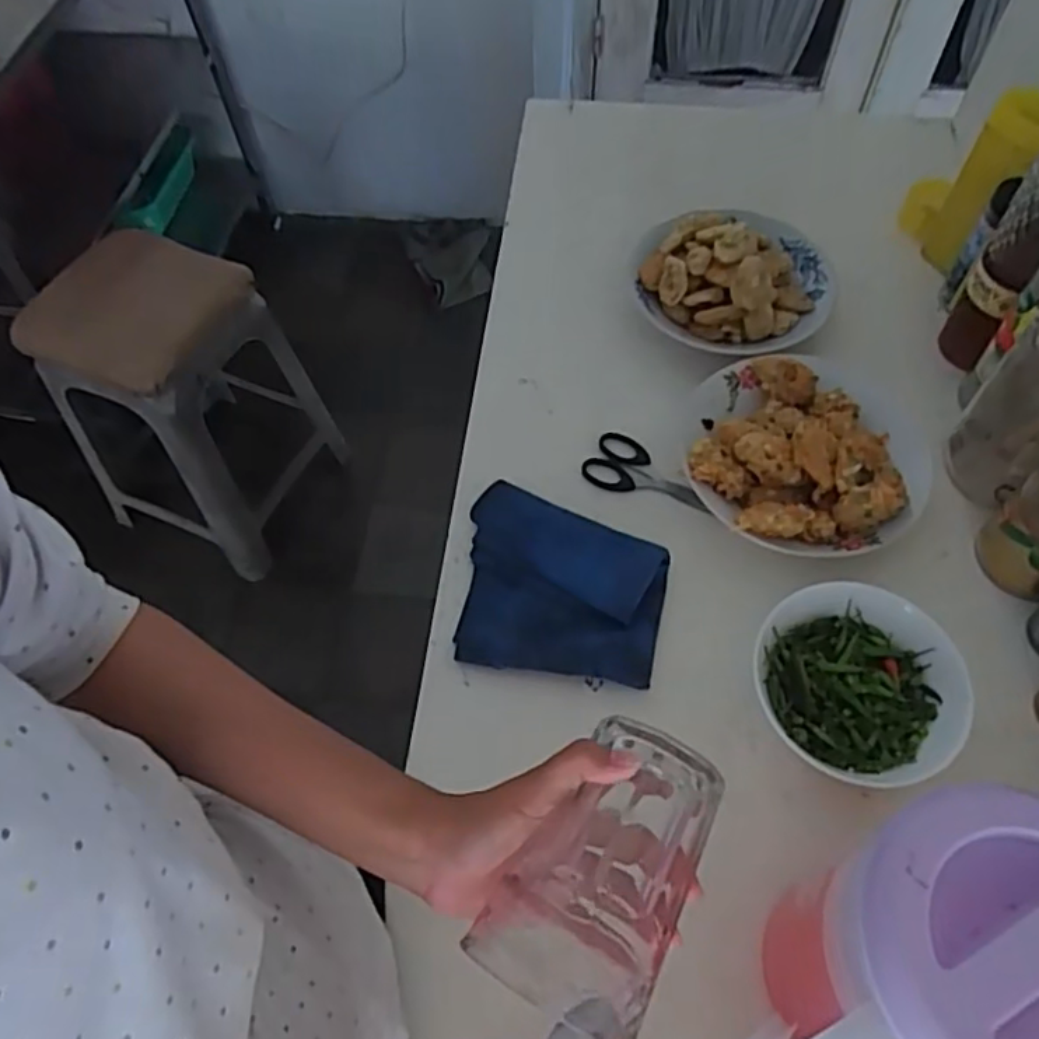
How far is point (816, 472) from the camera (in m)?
0.647
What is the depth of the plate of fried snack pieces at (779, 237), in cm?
77.7
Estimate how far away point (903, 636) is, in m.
0.557
